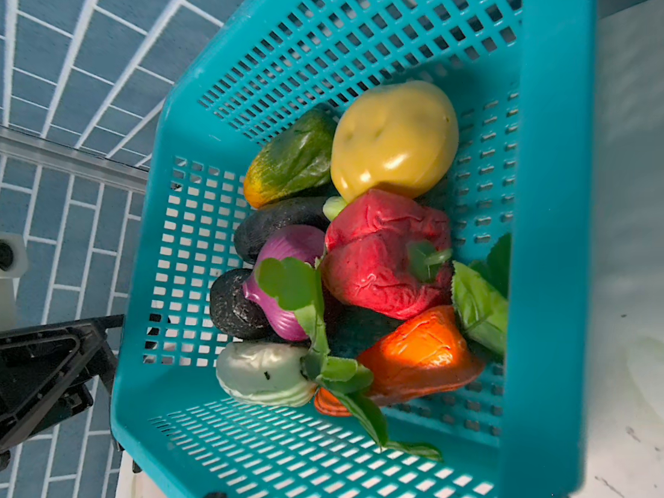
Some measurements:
Prompt: Along the viewing direction, how far away is the spot at pixel (526, 339)?
Response: 0.078 m

Prompt: Order the spot at pixel (653, 26) and the spot at pixel (101, 347) by distance to the camera: which is closest?
Response: the spot at pixel (653, 26)

Prompt: I'd like the distance from the camera to the spot at pixel (68, 130).
Response: 0.613 m

Prompt: Give the depth of the spot at pixel (228, 285) relative to the camera.
Response: 0.318 m

Prompt: dist the spot at pixel (228, 285) to the spot at pixel (240, 298)?
Response: 0.023 m

Prompt: Of the spot at pixel (574, 218) and the spot at pixel (240, 298), which is a longer way from the camera?
Response: the spot at pixel (240, 298)

